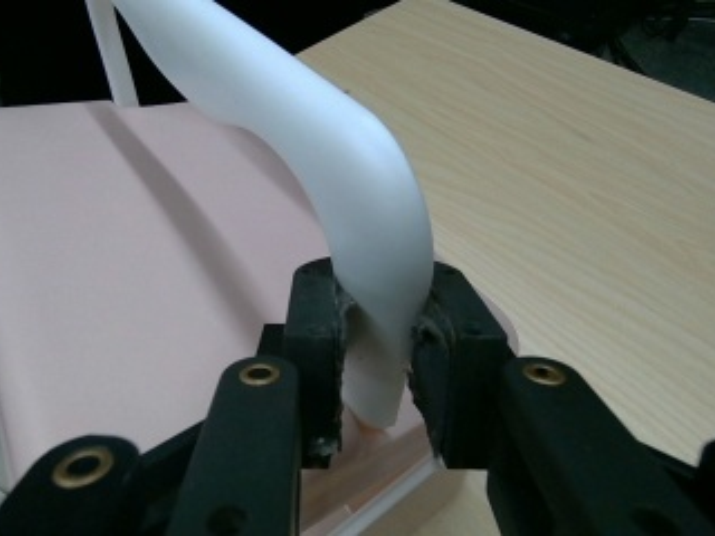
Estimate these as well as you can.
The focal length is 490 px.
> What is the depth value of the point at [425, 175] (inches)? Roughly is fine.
17
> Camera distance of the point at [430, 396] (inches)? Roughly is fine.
3
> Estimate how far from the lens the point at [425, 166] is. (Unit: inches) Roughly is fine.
18
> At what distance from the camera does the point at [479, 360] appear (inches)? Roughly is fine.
3
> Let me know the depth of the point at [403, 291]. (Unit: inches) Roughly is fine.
4
